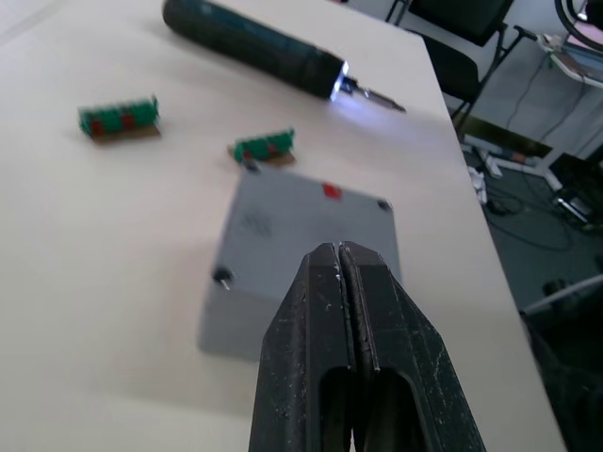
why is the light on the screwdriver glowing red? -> It isn't red, the light near the tip is white with a bluish tint.
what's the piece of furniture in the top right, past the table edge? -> It's a black chair.
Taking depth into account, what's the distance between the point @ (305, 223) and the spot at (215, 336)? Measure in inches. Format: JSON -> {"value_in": 2.2}
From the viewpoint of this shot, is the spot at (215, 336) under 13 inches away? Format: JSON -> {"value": true}
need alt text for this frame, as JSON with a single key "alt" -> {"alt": "Wrist camera view of a dark gripper over a pale table with a grey box, two green parts and a lit electric screwdriver"}
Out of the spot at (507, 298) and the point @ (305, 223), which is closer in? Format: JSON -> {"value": "point @ (305, 223)"}
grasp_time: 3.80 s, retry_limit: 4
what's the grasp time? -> 3.80 s
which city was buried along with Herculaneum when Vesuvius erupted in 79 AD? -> Pompeii
